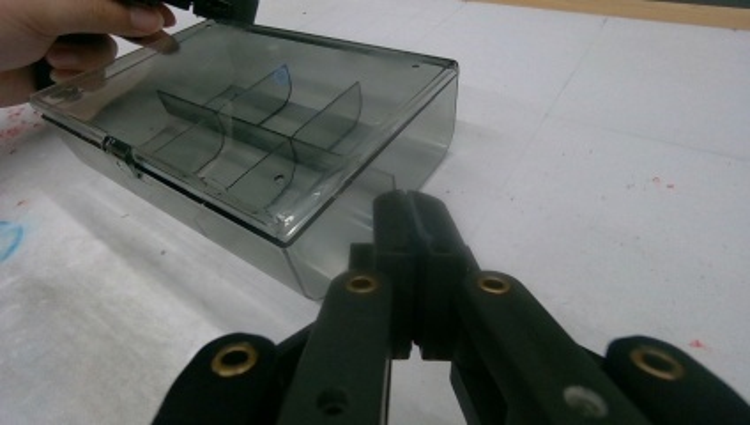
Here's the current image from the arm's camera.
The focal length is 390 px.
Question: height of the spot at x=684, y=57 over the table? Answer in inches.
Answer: ~0.0 inches

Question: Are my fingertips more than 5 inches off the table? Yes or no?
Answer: no

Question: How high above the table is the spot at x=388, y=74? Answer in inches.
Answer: ~1.5 inches

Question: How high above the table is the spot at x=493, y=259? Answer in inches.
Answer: ~0.0 inches

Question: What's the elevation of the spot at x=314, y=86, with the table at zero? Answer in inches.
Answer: ~0.8 inches

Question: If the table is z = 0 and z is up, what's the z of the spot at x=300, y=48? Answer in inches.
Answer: ~1.7 inches

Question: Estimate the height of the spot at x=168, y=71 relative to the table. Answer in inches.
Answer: ~1.5 inches

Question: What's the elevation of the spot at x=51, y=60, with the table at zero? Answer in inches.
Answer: ~2.0 inches

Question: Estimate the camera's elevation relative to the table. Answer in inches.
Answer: ~5.4 inches

